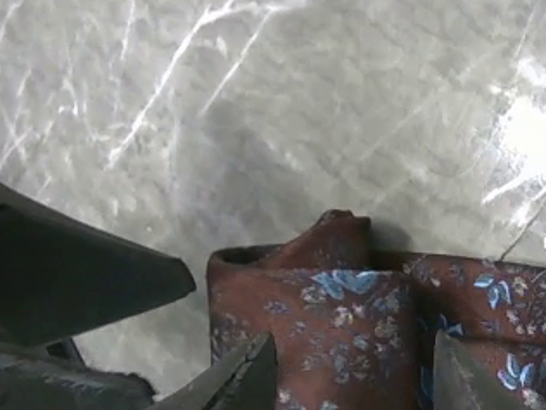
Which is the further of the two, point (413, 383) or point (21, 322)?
point (21, 322)

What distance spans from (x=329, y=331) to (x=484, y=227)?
52 mm

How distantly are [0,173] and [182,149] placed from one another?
9.13 inches

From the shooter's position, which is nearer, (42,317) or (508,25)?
(508,25)

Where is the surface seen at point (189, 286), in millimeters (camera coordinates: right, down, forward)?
(-29, 29, 246)

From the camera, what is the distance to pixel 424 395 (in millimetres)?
183

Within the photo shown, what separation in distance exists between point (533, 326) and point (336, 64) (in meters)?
0.11

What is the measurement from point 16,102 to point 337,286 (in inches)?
13.35

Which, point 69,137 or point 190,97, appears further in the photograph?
point 69,137

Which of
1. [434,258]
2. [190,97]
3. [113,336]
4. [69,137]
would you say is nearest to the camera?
[434,258]

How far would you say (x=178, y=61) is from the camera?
30.1cm

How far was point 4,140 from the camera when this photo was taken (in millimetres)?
478

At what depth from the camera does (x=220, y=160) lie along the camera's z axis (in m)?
0.28

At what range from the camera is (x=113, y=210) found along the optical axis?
0.36 metres

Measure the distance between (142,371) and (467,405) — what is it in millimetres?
274

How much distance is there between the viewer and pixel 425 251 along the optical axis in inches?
7.81

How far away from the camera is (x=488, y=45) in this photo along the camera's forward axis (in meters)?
0.18

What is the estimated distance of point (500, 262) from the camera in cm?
17.8

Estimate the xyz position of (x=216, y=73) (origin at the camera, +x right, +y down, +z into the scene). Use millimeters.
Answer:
(-21, -51, 279)

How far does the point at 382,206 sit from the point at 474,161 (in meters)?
0.04

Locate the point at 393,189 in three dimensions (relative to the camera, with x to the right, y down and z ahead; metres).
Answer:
(0.037, -0.005, 0.208)

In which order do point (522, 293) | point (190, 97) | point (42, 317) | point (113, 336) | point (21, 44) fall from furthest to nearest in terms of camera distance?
point (21, 44), point (113, 336), point (190, 97), point (42, 317), point (522, 293)

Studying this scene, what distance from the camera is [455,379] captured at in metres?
0.11
